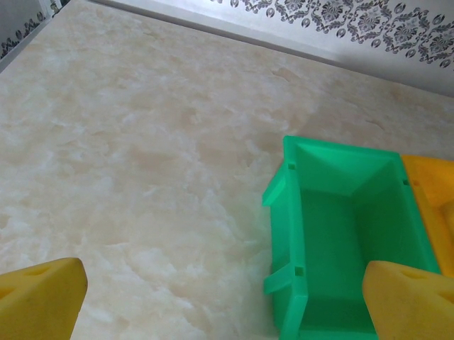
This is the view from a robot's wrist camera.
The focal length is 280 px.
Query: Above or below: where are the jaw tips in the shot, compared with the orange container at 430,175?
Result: Below
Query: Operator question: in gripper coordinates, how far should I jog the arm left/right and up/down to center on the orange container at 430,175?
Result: 8.5in to the right / 2.3in down
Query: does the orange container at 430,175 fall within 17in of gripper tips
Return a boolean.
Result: True
